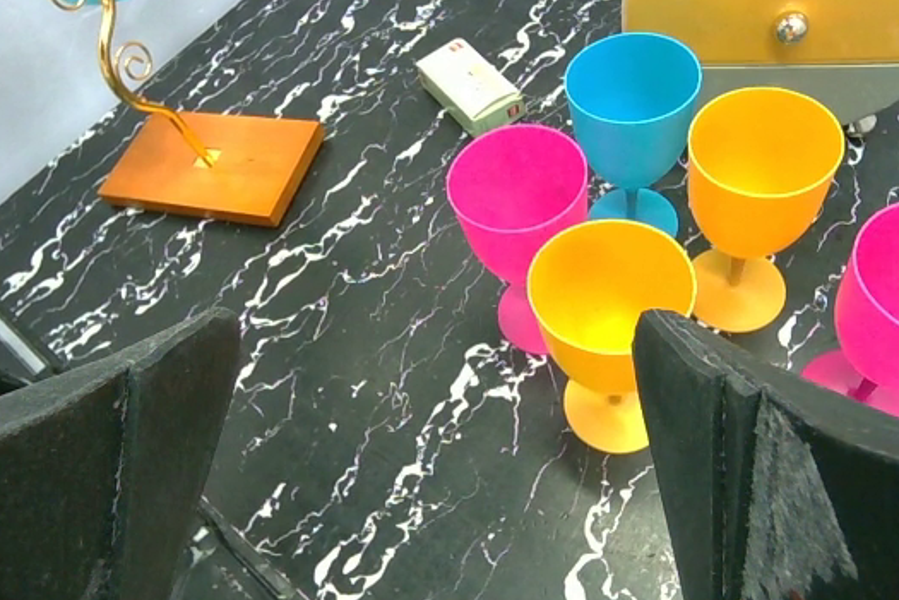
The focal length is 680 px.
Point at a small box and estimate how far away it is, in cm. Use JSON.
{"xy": [461, 79], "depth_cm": 64.8}
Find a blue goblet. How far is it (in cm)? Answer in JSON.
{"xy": [632, 83], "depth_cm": 46.5}
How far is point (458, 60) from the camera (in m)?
0.66
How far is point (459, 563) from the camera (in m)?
0.44
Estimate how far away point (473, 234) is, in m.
0.40
